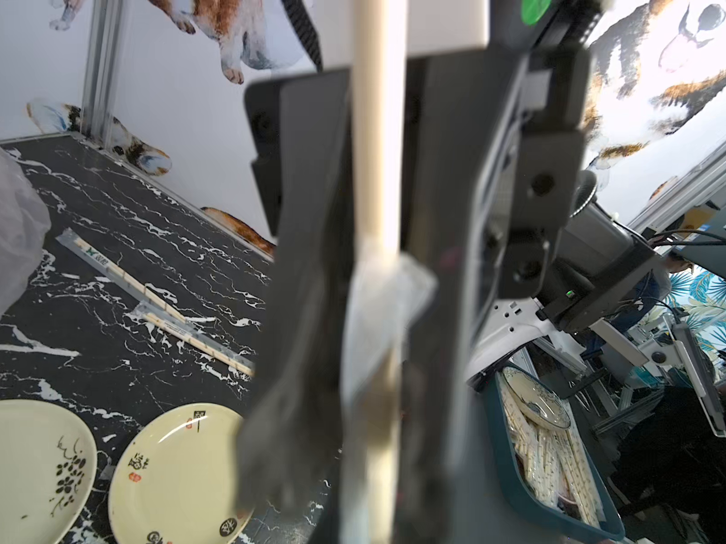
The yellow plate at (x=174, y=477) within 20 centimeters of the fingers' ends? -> no
